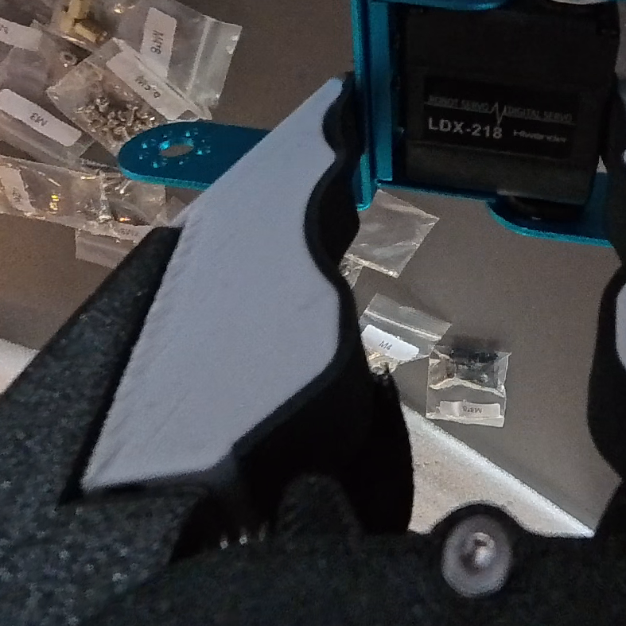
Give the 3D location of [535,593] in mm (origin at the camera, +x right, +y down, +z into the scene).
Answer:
(18, 21, 54)

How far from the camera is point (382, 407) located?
9.72 inches

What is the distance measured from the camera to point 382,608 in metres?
0.06

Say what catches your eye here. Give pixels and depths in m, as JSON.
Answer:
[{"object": "black servo", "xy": [500, 111], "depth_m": 0.114}]

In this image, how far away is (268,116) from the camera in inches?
9.70

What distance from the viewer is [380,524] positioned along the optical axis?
187 millimetres

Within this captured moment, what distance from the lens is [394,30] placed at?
0.366 ft

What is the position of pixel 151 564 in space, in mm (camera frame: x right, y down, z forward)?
(-12, 19, 67)

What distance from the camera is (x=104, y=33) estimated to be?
0.778 feet

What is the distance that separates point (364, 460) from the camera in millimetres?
163

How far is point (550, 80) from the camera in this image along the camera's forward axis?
106mm
